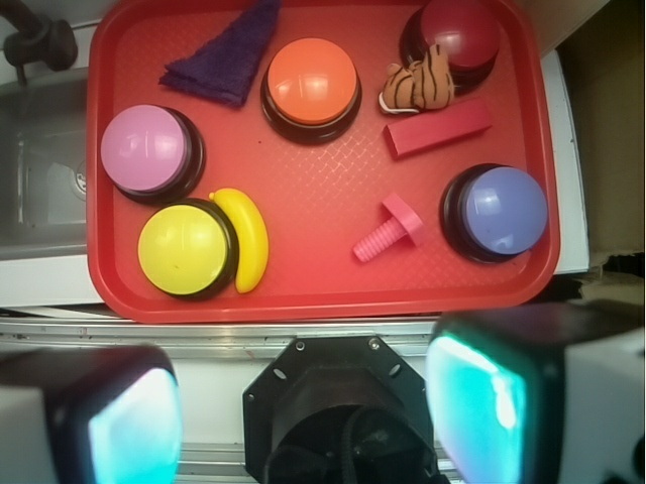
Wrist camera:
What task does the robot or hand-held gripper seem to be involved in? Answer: It seems to be positioned over a tray to press buttons or handle the small objects on it.
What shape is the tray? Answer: Rectangle with rounded corners
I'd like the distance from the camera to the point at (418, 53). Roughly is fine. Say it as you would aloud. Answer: twenty-seven centimetres
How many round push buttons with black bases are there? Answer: Five
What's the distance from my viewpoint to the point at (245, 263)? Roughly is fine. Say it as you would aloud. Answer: twenty-seven centimetres
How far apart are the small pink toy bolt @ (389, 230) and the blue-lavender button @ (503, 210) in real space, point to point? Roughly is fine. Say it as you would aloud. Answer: nine centimetres
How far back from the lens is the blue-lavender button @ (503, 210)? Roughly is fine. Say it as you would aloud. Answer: twenty-six centimetres
